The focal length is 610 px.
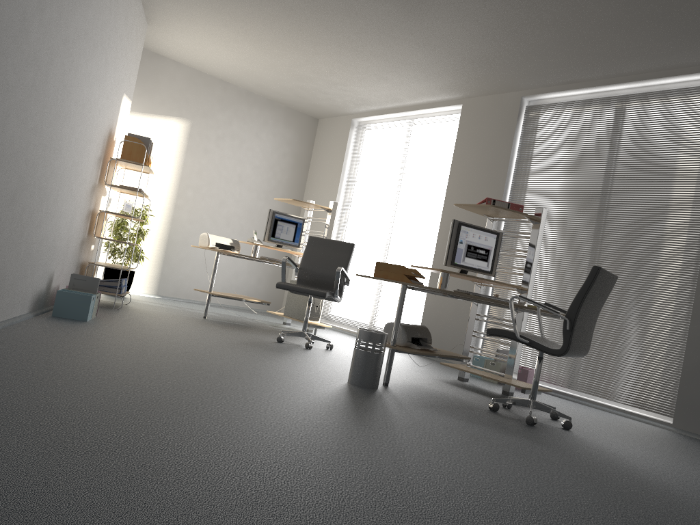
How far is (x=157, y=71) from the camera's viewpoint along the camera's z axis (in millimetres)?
7524

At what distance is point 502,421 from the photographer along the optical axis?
372 cm

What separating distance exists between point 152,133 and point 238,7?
248 centimetres

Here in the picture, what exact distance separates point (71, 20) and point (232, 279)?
4.97m

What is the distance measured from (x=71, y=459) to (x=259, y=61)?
6082 millimetres

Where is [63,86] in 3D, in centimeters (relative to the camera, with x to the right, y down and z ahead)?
(-187, -115, 395)

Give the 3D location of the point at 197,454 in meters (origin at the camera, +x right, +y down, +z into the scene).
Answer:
(-0.51, 0.64, 2.01)

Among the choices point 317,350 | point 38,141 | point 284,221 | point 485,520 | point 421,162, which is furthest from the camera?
point 421,162

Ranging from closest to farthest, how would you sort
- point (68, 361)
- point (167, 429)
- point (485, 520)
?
point (485, 520), point (167, 429), point (68, 361)

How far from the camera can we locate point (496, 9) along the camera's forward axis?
15.7 feet

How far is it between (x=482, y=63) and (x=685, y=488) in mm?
4261

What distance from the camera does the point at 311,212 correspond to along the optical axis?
7499 millimetres

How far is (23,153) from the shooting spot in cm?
344

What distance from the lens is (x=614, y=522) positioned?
84.6 inches

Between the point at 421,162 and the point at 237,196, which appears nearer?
the point at 421,162

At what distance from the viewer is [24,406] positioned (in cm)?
217

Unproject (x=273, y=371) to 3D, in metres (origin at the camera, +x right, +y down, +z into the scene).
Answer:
(-0.50, 0.70, 3.91)

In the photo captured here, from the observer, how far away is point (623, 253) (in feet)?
17.6

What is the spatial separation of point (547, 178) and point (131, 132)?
488cm

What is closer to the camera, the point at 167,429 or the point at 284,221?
the point at 167,429

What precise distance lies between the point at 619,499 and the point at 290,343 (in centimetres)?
356

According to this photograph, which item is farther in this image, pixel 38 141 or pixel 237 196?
pixel 237 196

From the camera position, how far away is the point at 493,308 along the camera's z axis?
6281 millimetres
